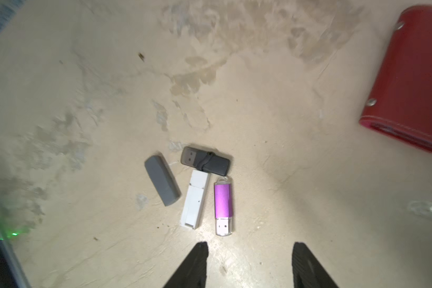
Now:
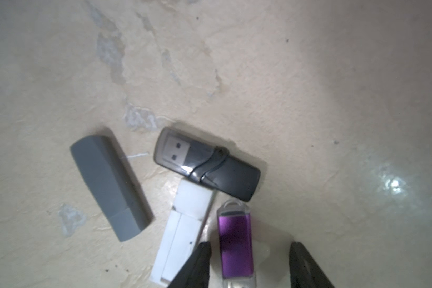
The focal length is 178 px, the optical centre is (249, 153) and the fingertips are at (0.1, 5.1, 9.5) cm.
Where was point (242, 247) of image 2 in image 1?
[224, 200]
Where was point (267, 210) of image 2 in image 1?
[237, 181]
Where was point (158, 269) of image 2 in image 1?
[183, 217]
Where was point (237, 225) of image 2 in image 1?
[221, 188]
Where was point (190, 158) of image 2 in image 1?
[196, 158]
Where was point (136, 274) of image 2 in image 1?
[172, 228]
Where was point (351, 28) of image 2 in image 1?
[264, 89]
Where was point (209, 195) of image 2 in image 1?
[207, 175]
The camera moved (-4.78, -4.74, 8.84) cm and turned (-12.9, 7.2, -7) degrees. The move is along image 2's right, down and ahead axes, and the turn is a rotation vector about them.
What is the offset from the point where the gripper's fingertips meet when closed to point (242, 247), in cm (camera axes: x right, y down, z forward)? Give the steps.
In image 1: (224, 200)
Lens distortion: small
Corrected for the turn = (224, 200) rotated by (12.9, -7.2, 7) degrees = (199, 155)
Shift in y = 155 − 247 = -92 px
Pixels from centre = 155 − 153 = 2 px
Depth = (focal length × move down − pixels from centre × move ahead) ÷ shift = (178 × (-4.74) − 2 × 8.84) ÷ (-92) = (-843.72 − 17.68) ÷ (-92) = -861.4 ÷ (-92) = 9.4 cm
Right of the camera ≈ -0.4 cm
Down from the camera ≈ 4.6 cm
From the fingertips = (right, down, depth) − fingertips = (-0.4, 4.6, 9.4) − (0.1, 5.1, 9.5) = (-0.5, -0.5, -0.1) cm
Would closing now pinch that exact spot? yes
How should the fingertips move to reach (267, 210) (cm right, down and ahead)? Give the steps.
In image 1: (237, 181)
Lens distortion: small
Corrected for the turn = (237, 181) rotated by (12.9, -7.2, 7) degrees = (213, 138)
Shift in y = 138 − 210 = -72 px
Pixels from centre = 138 − 153 = -15 px
Depth = (focal length × move down − pixels from centre × move ahead) ÷ shift = (178 × (-4.74) − (-15) × 8.84) ÷ (-72) = (-843.72 − (-132.6)) ÷ (-72) = -711.12 ÷ (-72) = 9.9 cm
Right of the camera ≈ 1.0 cm
Down from the camera ≈ 3.0 cm
From the fingertips = (right, down, depth) − fingertips = (1.0, 3.0, 9.9) − (0.1, 5.1, 9.5) = (0.9, -2.1, 0.4) cm
Would closing now pinch that exact spot? maybe
